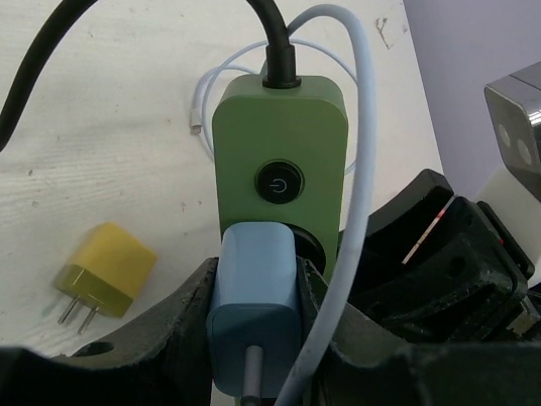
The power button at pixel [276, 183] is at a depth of 13.6 centimetres.
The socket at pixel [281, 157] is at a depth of 13.2 centimetres.
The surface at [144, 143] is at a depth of 28.3 centimetres.
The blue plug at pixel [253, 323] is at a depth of 11.2 centimetres.
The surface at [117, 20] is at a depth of 28.2 centimetres.
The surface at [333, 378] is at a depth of 7.1 centimetres.
